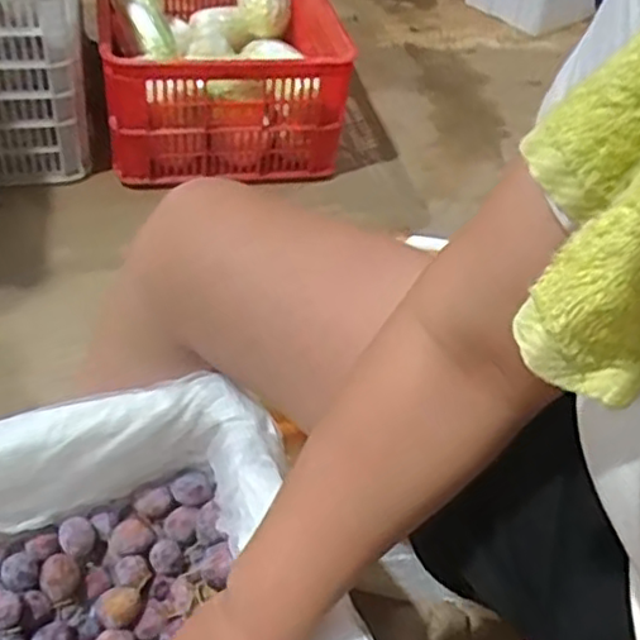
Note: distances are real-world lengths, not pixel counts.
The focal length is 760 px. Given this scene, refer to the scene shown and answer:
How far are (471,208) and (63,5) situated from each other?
30.60 inches

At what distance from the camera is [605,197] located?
0.223 metres

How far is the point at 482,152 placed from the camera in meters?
1.527

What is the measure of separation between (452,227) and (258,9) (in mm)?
588

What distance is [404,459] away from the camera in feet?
1.275

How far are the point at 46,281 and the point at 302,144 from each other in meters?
0.487

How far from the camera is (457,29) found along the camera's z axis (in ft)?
6.444

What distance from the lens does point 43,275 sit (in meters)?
1.159

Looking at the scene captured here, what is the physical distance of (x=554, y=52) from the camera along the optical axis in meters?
1.810

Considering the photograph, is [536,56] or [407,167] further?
[536,56]

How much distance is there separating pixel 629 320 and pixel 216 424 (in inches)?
17.23

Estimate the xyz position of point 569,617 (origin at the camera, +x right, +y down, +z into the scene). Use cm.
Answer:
(12.3, 14.7, 38.6)

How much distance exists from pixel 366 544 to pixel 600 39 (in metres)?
0.272

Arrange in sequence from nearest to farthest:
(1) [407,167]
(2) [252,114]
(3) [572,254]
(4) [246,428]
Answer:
(3) [572,254] → (4) [246,428] → (2) [252,114] → (1) [407,167]

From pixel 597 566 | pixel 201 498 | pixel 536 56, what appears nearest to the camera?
pixel 597 566

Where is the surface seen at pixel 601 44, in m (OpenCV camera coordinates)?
(0.098, -0.096, 0.267)

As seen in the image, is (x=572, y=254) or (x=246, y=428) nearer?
(x=572, y=254)

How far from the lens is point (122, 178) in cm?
128.7

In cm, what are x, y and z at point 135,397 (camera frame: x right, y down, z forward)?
(-14.2, 6.0, 59.0)

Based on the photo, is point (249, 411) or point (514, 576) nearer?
point (514, 576)

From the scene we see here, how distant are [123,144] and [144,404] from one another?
0.758 meters

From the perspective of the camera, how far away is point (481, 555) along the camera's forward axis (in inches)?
18.95

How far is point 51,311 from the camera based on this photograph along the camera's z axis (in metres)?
1.083
